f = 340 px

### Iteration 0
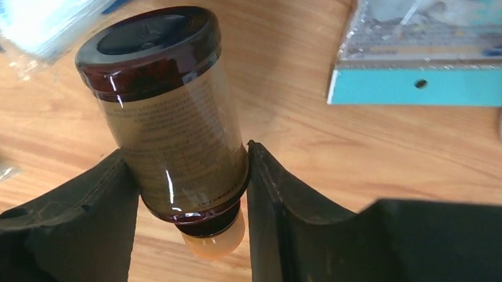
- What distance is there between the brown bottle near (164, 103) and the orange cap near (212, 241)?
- 2.6 inches
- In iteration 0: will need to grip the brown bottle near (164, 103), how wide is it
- 1.6 inches

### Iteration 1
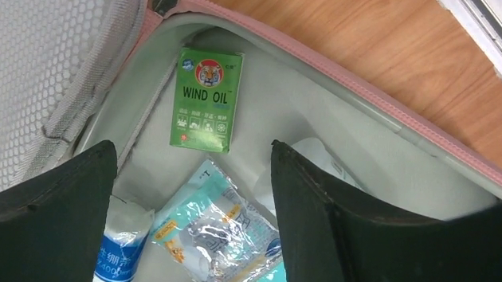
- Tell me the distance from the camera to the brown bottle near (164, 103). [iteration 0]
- 3.9 inches

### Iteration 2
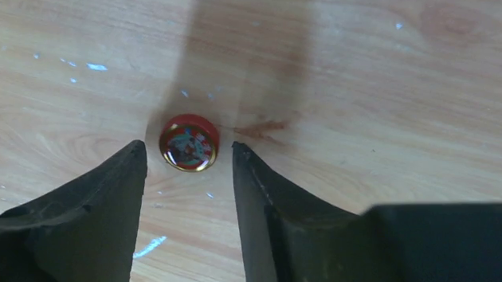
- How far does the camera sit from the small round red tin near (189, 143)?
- 5.6 inches
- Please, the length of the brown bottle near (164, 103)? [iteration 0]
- 3.8 inches
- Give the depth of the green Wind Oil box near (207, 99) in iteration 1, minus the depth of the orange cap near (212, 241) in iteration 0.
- 2.3 inches
